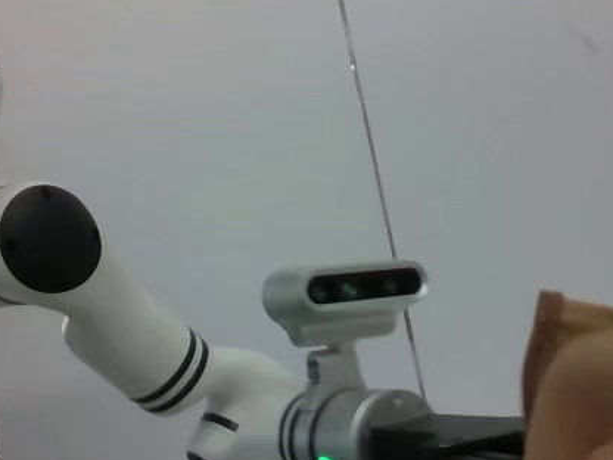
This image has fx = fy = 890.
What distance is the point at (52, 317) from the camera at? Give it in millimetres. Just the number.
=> 888
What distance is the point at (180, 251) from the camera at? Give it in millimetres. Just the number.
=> 911
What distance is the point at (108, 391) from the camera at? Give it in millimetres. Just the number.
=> 889
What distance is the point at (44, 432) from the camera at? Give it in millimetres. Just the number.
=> 879
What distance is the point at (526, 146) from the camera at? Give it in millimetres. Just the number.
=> 974
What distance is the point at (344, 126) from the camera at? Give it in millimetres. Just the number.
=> 939
